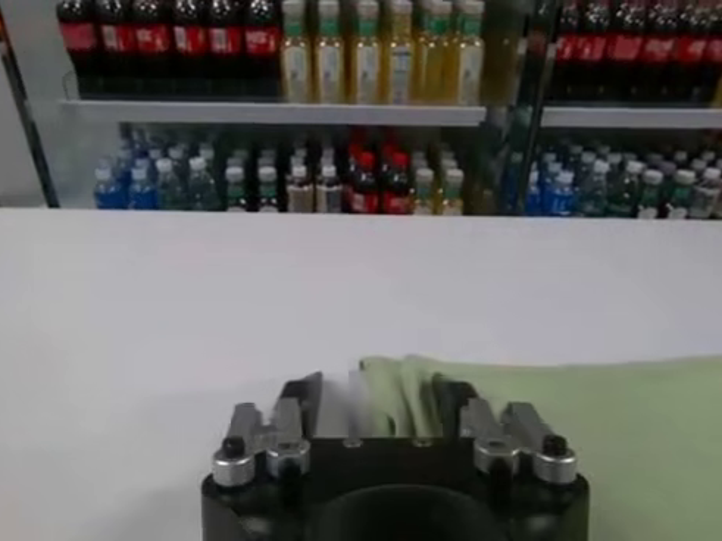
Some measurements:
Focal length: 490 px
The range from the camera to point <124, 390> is 20.6 cm.
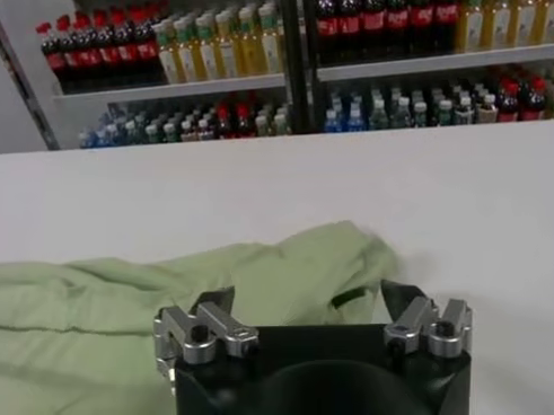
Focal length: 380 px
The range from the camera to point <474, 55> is 108.1 cm.
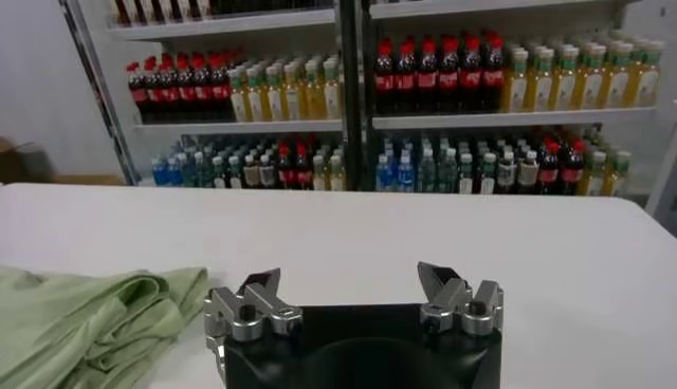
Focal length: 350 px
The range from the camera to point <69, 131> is 226.5 cm.
